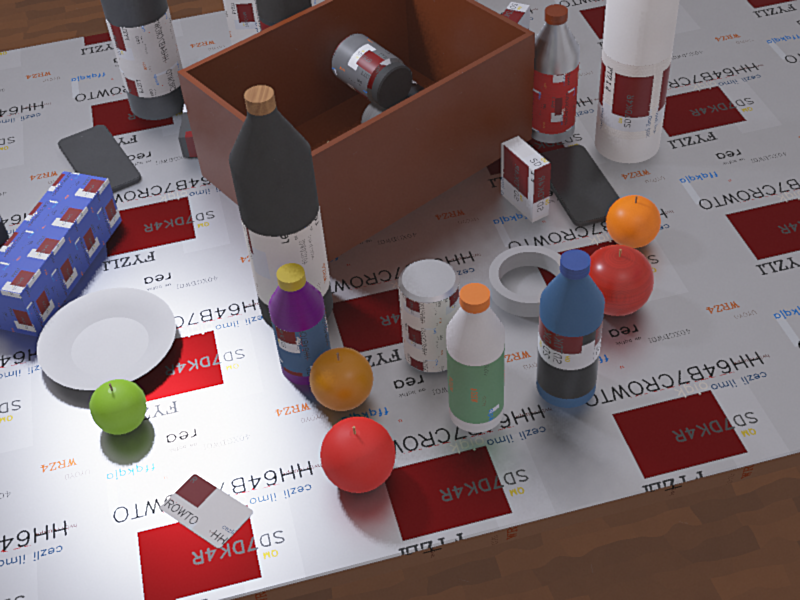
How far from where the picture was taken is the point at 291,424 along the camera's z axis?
1223 mm

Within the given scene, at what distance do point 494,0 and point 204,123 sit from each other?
24.09 inches

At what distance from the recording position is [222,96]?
1476 mm

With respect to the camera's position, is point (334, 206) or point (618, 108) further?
point (618, 108)

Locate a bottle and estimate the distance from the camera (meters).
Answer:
(475,362), 1.119 meters

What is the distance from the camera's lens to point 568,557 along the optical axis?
189.5 centimetres

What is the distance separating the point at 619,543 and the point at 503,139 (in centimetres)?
78.7

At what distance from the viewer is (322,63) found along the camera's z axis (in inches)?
61.59

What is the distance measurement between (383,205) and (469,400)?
349 millimetres

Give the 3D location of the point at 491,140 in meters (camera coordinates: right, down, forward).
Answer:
(0.123, -0.214, 1.491)

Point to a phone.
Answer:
(580, 185)

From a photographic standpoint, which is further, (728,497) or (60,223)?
(728,497)

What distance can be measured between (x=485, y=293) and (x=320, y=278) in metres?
0.261

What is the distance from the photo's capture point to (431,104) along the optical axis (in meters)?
1.370

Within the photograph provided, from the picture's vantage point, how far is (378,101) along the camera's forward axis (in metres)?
1.470

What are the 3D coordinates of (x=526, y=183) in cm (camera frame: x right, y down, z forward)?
(15.9, -14.6, 139.9)

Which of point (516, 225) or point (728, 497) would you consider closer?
point (516, 225)

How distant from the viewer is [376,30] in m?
1.600

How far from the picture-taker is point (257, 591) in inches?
42.66
